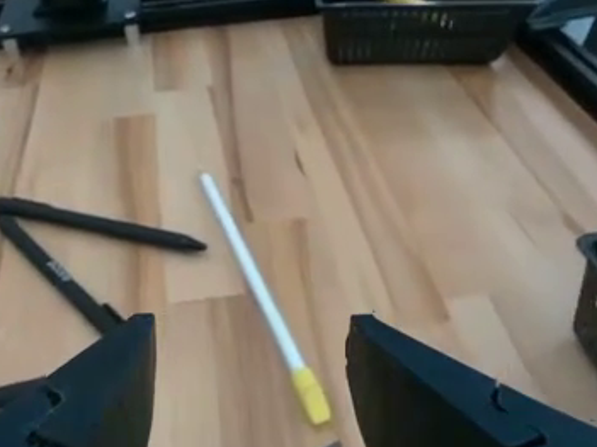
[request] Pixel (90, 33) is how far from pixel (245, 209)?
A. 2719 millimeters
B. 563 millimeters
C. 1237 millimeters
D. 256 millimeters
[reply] D. 256 millimeters
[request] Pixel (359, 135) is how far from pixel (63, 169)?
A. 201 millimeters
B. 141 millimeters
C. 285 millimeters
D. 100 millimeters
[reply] A. 201 millimeters
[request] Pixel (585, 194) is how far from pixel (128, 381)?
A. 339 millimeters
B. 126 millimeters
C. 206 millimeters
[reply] A. 339 millimeters
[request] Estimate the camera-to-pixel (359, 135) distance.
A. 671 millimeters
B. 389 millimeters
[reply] B. 389 millimeters
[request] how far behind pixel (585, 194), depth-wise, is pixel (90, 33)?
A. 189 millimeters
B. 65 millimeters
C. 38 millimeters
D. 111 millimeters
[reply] D. 111 millimeters
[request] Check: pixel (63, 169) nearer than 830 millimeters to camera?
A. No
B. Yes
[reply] B. Yes
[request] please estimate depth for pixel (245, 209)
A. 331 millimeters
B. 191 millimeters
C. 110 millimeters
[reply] A. 331 millimeters
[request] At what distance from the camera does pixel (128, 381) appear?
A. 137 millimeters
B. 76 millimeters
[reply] B. 76 millimeters
